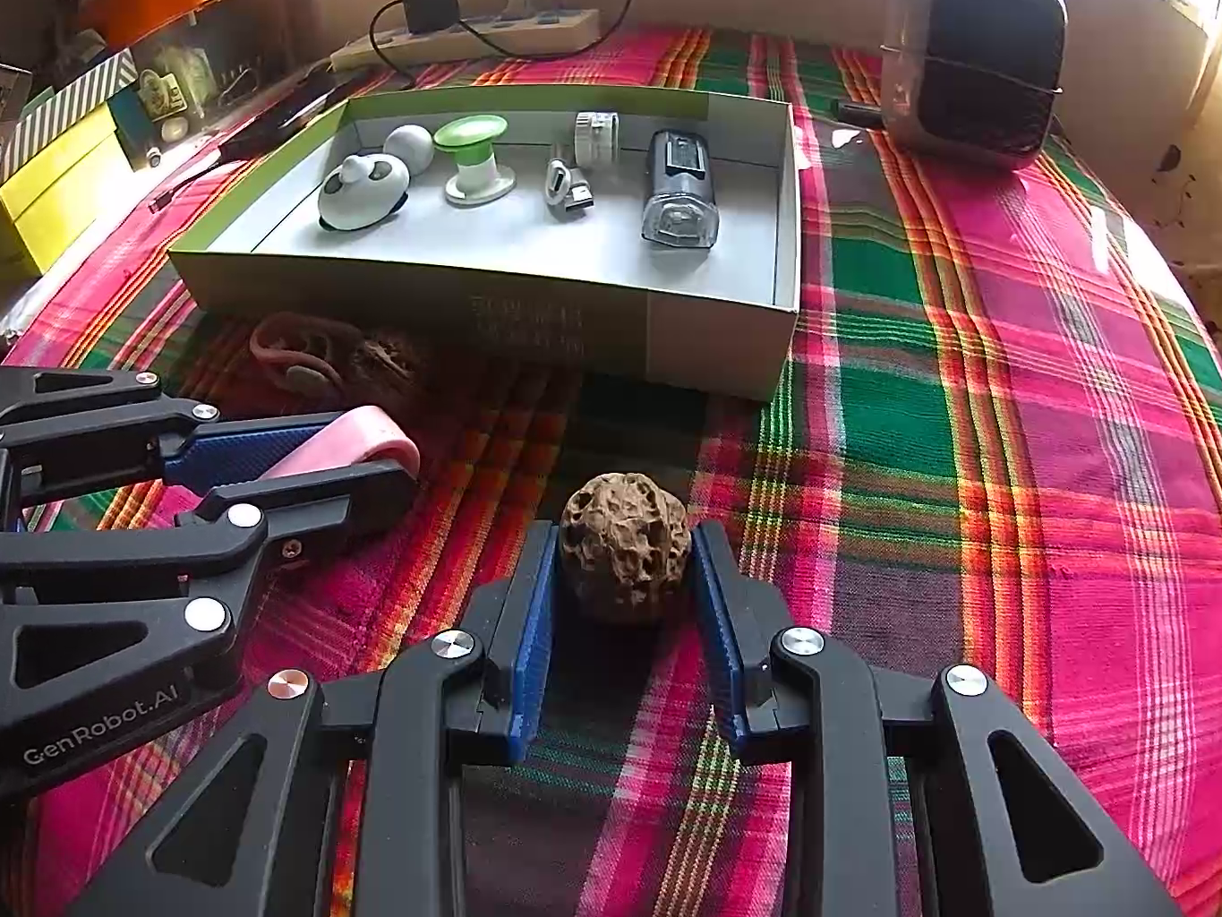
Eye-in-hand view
The pitted brown walnut at (623, 547) is roughly 2.7 cm across.
